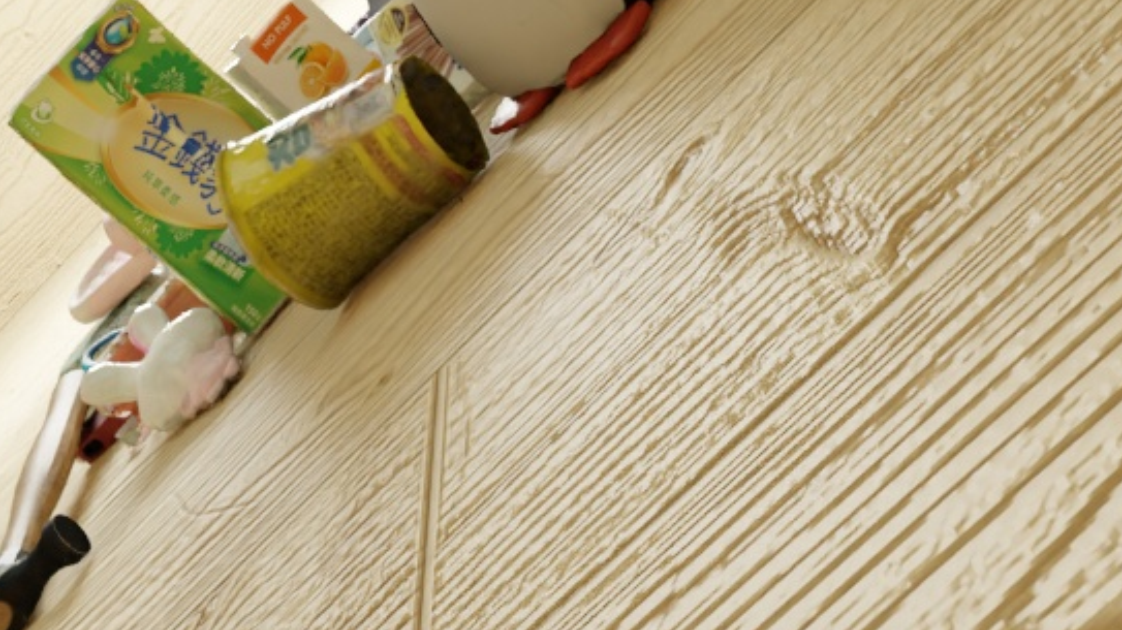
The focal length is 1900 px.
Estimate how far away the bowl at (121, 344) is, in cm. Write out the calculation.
Edge pixels: (156, 270), (91, 438)
True span ≈ 13.9 cm
Apparent span = √((156 − 91)² + (438 − 270)²) = 180 px
Distance from the camera = focal length × true span / apparent span = 1900 × 13.9 / 180 = 146.7 cm
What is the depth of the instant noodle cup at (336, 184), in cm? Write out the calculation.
Edge pixels: (250, 259), (449, 81)
True span ≈ 13.0 cm
Apparent span = √((449 − 250)² + (259 − 81)²) = 267 px
Distance from the camera = focal length × true span / apparent span = 1900 × 13.0 / 267 = 92.5 cm
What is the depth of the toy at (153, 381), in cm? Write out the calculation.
Edge pixels: (91, 407), (226, 325)
True span ≈ 9.0 cm
Apparent span = √((226 − 91)² + (407 − 325)²) = 158 px
Distance from the camera = focal length × true span / apparent span = 1900 × 9.0 / 158 = 108.2 cm
